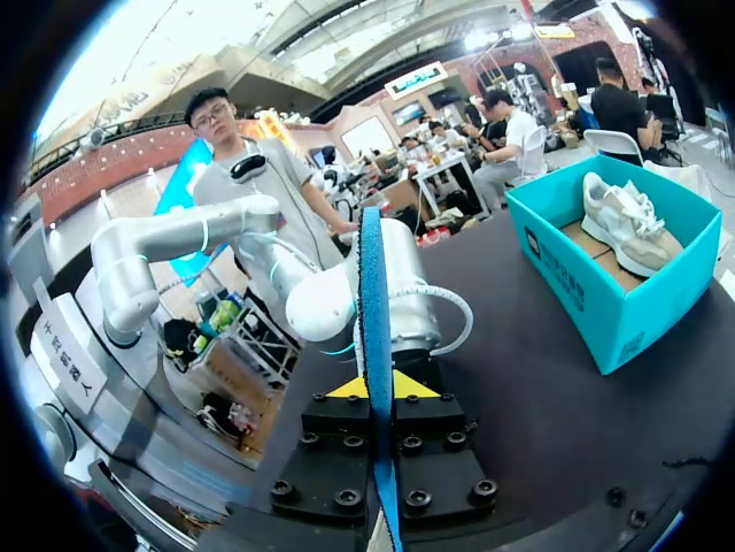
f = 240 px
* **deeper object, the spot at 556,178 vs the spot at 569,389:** the spot at 556,178
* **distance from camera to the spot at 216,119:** 57 cm
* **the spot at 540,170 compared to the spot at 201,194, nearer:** the spot at 201,194
